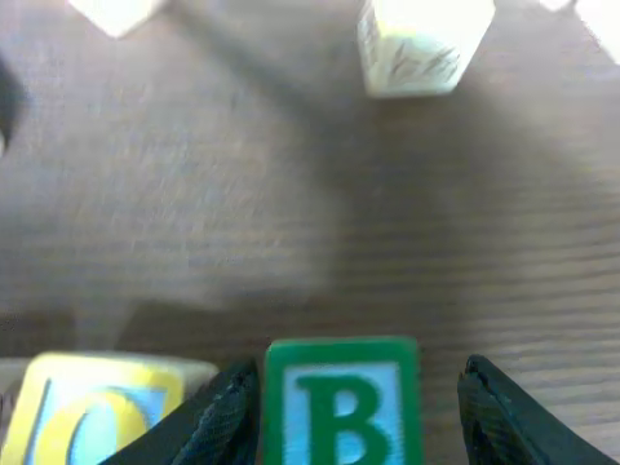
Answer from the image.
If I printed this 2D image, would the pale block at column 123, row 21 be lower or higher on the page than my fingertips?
higher
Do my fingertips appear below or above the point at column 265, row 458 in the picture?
above
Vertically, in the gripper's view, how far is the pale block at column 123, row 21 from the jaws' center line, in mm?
up 75
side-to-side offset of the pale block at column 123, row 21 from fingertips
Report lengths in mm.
left 74
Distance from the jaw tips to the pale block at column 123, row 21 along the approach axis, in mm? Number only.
78
